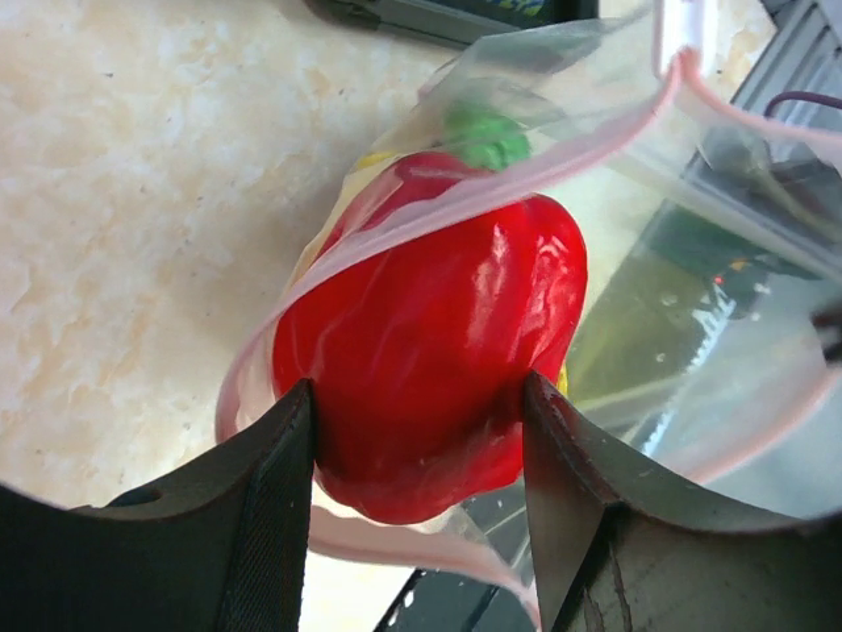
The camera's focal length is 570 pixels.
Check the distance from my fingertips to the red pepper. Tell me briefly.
Something like 2.9 centimetres.

